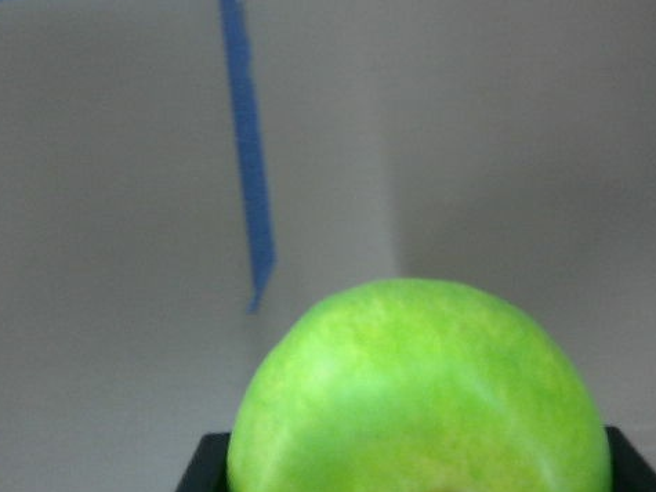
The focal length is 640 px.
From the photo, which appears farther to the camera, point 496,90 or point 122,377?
point 122,377

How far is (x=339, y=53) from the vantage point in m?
0.23

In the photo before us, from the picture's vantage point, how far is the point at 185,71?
0.24 metres

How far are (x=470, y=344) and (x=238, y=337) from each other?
0.14m

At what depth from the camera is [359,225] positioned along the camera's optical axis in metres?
0.24

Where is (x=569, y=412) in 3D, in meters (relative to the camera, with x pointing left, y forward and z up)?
(-0.048, 0.126, -0.033)

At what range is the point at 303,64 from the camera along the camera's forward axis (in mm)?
236

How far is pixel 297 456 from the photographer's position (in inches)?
4.90

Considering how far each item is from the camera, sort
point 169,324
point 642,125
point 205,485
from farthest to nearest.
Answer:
point 169,324
point 642,125
point 205,485

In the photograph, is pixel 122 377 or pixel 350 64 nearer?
pixel 350 64

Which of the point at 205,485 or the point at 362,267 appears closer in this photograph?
the point at 205,485

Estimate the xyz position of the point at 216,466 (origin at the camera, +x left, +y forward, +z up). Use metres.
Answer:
(0.023, 0.134, -0.045)

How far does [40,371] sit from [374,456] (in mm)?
188

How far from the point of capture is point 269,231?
0.800 ft

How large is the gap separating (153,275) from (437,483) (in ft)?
0.53

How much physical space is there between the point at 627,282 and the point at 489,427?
13.0cm

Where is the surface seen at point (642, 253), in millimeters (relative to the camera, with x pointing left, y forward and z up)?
(-111, 222, -3)

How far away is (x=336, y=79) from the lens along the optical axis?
0.23 metres

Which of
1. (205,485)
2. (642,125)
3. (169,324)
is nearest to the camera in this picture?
(205,485)

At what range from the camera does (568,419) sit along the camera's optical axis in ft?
0.41

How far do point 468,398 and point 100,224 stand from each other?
18.0cm

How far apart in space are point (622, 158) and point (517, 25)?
6.0cm

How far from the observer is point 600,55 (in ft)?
0.72
